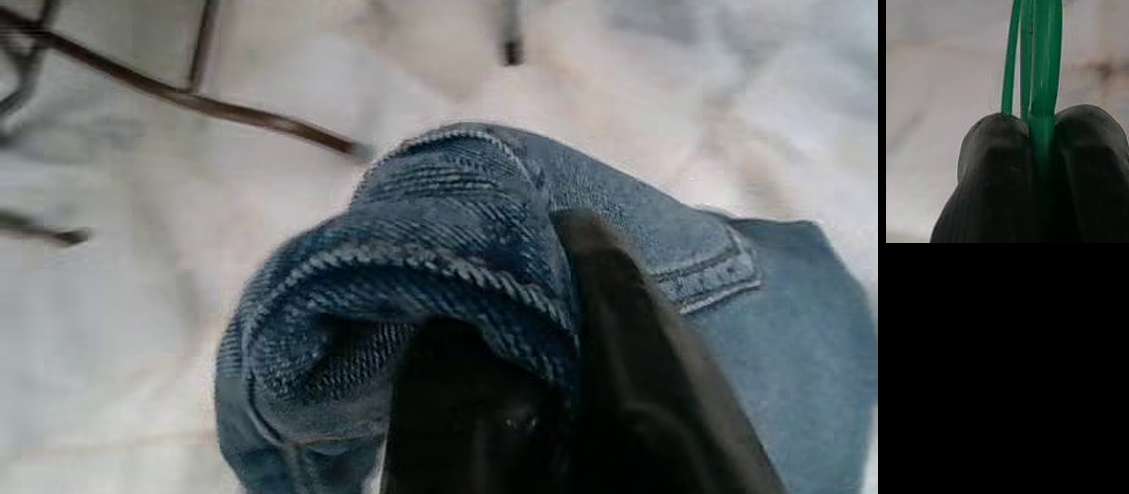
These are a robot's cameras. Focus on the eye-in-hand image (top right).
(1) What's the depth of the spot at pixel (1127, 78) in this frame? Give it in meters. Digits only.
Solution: 0.632
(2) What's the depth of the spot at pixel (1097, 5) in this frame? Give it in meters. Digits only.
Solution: 0.631
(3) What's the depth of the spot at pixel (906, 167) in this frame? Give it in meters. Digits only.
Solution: 0.713
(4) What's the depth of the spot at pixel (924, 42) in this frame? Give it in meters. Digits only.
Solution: 0.701
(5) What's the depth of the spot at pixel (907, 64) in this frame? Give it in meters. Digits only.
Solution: 0.700
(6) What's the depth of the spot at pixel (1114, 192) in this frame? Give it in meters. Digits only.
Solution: 0.065
